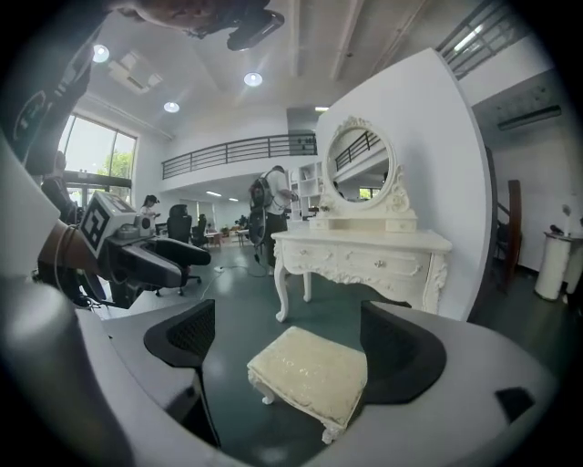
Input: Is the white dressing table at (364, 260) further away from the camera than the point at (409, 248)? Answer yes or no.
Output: Yes
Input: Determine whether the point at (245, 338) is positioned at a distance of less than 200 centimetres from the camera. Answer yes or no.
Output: Yes
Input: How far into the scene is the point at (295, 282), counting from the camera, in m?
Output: It's roughly 1.769 metres from the lens.
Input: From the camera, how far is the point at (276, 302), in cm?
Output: The depth is 136.5 centimetres.
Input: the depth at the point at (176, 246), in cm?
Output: It's 19.1 centimetres away.
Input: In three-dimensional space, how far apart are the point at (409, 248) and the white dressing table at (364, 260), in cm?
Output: roughly 19.2 centimetres
